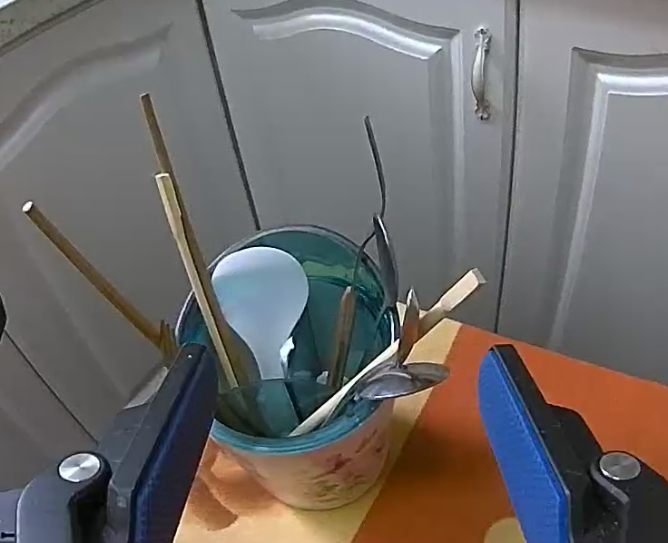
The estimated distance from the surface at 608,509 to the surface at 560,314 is 29 inches.
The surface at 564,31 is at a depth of 19 inches.
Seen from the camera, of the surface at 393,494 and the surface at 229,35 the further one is the surface at 229,35.
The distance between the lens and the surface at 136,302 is 32 inches.
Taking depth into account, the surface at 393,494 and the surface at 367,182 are 20 inches apart.
